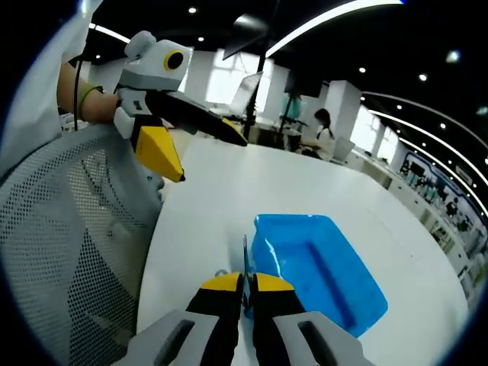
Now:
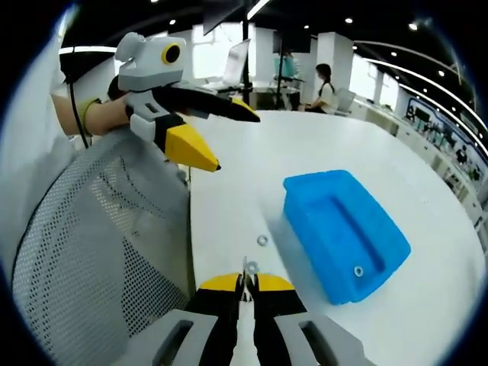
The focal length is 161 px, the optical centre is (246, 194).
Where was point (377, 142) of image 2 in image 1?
[367, 193]
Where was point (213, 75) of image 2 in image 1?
[223, 102]
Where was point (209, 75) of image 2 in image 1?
[219, 102]
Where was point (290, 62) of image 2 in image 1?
[297, 104]
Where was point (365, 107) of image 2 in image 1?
[362, 158]
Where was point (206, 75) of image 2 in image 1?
[216, 101]
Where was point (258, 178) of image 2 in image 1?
[233, 210]
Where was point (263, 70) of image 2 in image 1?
[271, 108]
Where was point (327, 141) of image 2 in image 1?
[315, 186]
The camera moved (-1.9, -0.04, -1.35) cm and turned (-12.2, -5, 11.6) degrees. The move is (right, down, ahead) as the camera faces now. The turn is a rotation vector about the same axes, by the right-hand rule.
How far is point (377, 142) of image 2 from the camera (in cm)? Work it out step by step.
Same point in image 1: (367, 193)
Lens distortion: too large to triangulate
Depth ≈ 51.3 cm
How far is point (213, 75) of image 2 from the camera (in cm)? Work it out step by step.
Same point in image 1: (223, 102)
Lens distortion: too large to triangulate
Depth ≈ 298.3 cm
